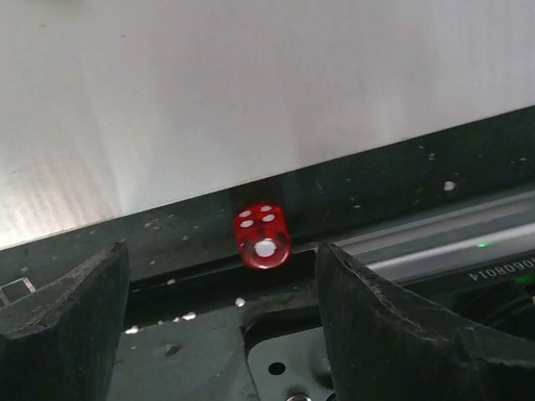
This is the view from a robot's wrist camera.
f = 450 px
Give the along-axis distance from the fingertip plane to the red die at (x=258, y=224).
0.011 m
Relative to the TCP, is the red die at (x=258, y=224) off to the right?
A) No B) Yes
B) Yes
